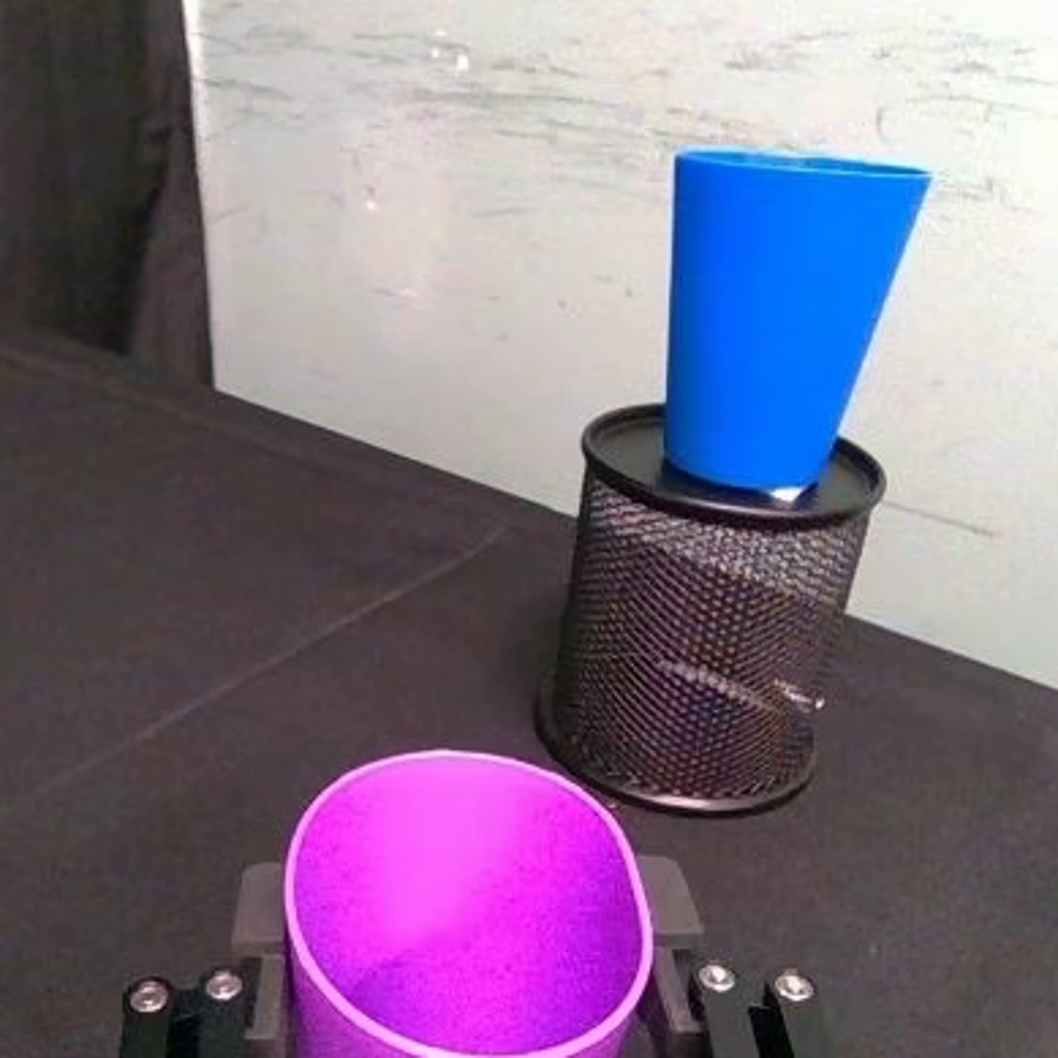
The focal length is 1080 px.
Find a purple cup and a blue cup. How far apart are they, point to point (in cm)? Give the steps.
Purple cup: pixel (466, 947), depth ≈ 17.6 cm
Blue cup: pixel (779, 319), depth ≈ 26.2 cm
Offset across the image ≈ 14.9 cm
Depth offset = 26.2 - 17.6 = 8.6 cm
Distance = √(offset across the image² + depth offset²) = √(14.9² + 8.6²) = 17.2 cm
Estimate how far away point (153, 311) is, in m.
1.023
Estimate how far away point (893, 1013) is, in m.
0.250
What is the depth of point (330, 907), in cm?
16.6
